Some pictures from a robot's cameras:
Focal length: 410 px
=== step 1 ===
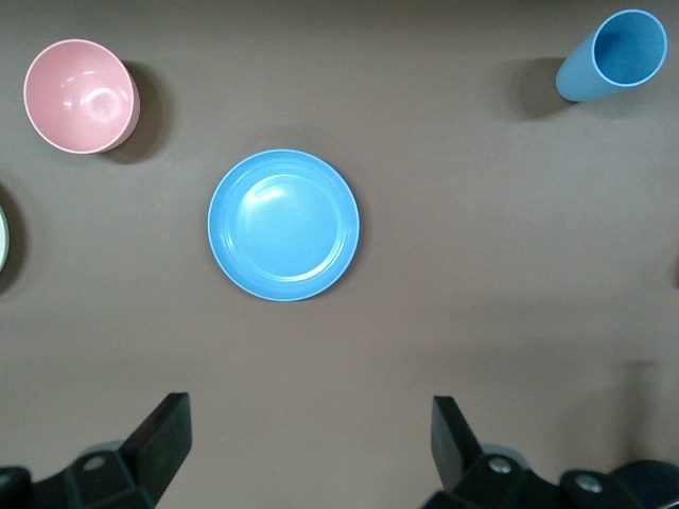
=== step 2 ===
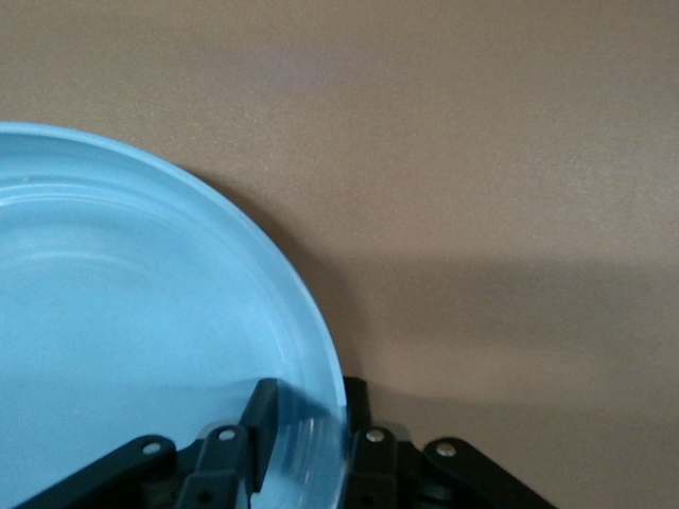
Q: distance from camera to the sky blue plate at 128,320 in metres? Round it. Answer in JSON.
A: {"answer_m": 0.15}
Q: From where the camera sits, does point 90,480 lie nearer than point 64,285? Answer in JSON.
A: {"answer": true}
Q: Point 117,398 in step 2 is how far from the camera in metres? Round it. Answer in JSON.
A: {"answer_m": 0.15}
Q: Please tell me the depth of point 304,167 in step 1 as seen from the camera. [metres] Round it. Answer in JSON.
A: {"answer_m": 0.54}
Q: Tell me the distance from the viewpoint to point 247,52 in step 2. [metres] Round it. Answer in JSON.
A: {"answer_m": 0.15}
